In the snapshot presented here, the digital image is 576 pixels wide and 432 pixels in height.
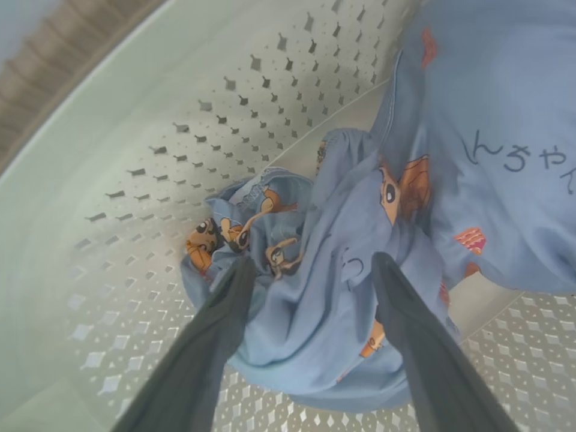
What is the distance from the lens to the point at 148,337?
161 mm

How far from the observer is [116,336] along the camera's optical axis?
14.5cm

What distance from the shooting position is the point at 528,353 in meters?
0.157

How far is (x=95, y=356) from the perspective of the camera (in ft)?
0.444

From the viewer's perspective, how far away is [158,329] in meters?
0.168

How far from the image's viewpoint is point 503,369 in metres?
0.164

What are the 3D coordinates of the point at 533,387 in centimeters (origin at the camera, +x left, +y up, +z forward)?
(-13.4, -9.4, 14.4)

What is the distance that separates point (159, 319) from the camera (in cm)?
16.9

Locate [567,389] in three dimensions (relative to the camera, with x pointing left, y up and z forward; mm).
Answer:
(-141, -89, 130)

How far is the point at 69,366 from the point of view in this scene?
0.124 meters

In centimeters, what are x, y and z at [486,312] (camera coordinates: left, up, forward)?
(-14.3, -7.0, 19.7)

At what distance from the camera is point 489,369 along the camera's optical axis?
173 mm
